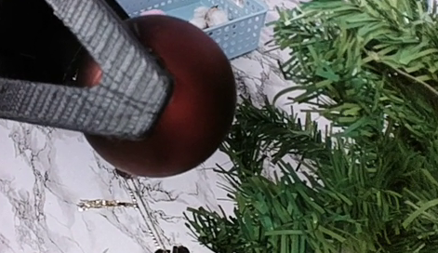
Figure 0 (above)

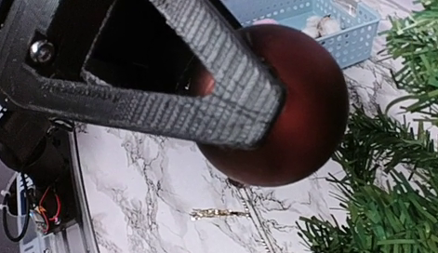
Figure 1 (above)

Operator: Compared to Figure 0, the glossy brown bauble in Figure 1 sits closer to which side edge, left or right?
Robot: right
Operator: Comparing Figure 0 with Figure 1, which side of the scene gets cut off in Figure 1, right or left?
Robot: right
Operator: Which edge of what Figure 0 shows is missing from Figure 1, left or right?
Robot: right
